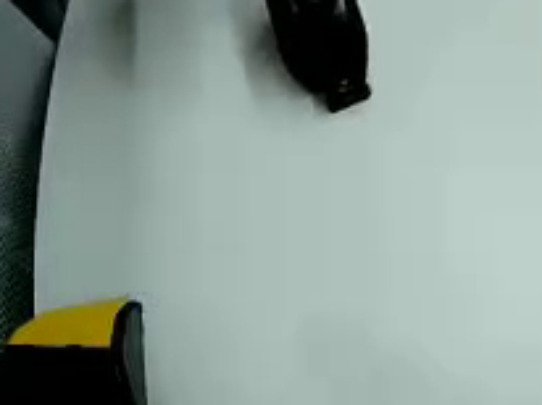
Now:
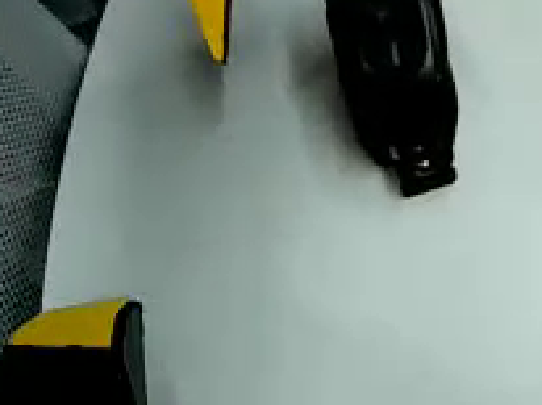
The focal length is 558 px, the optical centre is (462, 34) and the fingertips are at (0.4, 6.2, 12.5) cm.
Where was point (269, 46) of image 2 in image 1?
[218, 27]
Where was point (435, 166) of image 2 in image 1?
[353, 84]
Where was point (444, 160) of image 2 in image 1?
[362, 82]
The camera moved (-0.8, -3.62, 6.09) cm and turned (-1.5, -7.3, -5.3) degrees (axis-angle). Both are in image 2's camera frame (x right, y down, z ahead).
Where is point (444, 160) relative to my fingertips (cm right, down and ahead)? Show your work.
In image 1: (362, 82)
Lens distortion: small
With the camera's turn undone = (362, 82) rotated by (1.5, 7.3, 5.3) degrees = (431, 61)
Parallax in y = 61 - 160 = -99 px
Pixels from centre = 61 - 34 = 27 px
Depth = (focal length * move down - pixels from centre * move ahead) / parallax = (558 * (-3.62) - 27 * 6.09) / (-99) = (-2019.96 - 164.43) / (-99) = -2184.39 / (-99) = 22.1 cm
Right of the camera = (x - centre x) * depth / focal length = (444 - 462) * 22.1 / 558 = -0.7 cm
Down from the camera = (y - centre y) * depth / focal length = (160 - 34) * 22.1 / 558 = 5.0 cm
Offset = (right, down, depth) - fingertips = (-0.7, 5.0, 22.1) - (0.4, 6.2, 12.5) = (-1.1, -1.2, 9.6) cm
Would closing now pinch that exact spot? no
